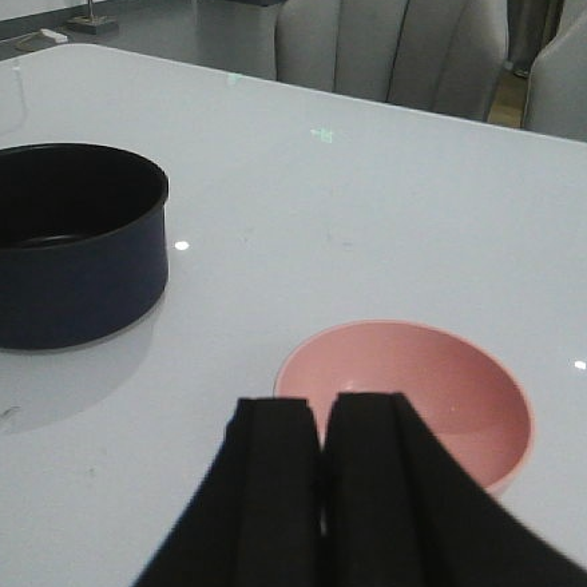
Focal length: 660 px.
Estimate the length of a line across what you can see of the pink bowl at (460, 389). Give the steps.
Physical size ≈ 13.2 cm
Edge pixels: (291, 354), (533, 434)
Size in pixels = √((533 - 291)² + (434 - 354)²) = 255 px
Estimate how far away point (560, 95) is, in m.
1.18
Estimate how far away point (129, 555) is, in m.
0.33
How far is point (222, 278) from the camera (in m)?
0.54
